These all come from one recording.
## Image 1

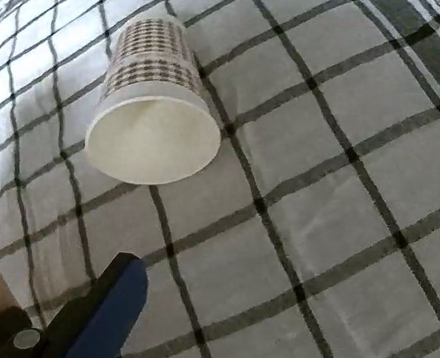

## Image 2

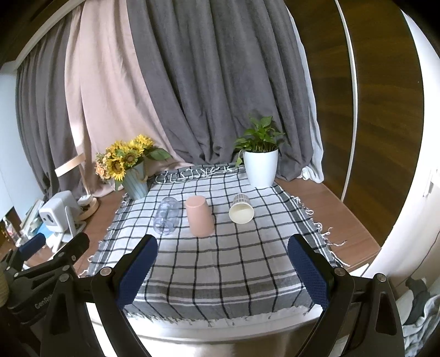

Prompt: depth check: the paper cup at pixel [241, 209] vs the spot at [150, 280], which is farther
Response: paper cup at pixel [241, 209]

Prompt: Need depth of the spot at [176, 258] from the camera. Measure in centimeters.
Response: 41

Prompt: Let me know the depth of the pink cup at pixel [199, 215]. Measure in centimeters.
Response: 45

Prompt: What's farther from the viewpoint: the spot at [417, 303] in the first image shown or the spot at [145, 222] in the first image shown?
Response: spot at [145, 222] in the first image shown

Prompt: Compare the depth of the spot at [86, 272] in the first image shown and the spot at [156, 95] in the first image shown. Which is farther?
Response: spot at [86, 272] in the first image shown

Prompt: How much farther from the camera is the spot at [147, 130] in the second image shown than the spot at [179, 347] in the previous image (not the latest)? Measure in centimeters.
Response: 49

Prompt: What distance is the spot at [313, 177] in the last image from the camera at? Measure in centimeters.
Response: 66

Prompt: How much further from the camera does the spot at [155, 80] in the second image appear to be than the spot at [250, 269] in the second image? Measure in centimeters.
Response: 22

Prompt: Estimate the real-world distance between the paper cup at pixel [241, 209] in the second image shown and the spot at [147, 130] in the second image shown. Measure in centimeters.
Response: 56

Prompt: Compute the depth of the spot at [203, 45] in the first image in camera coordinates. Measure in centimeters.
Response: 27

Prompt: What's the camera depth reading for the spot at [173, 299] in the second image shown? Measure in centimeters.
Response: 31

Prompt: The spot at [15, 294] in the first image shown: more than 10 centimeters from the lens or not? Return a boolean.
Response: True

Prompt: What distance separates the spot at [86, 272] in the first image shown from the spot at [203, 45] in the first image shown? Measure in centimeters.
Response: 18

